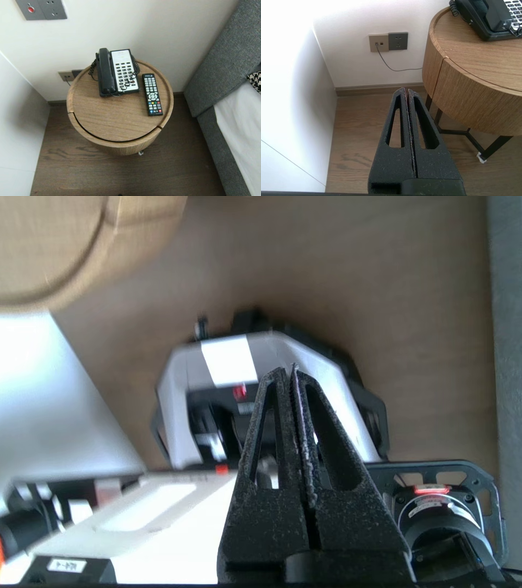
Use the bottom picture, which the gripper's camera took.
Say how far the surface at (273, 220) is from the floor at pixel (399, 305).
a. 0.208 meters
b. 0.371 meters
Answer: b
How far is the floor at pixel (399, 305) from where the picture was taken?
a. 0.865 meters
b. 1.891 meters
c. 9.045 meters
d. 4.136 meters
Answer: a
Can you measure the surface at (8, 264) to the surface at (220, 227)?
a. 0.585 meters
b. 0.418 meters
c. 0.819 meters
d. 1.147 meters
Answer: a
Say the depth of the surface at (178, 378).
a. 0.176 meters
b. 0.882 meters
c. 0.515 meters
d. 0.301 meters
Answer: b
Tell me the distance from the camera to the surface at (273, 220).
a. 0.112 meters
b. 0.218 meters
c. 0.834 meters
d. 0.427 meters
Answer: c
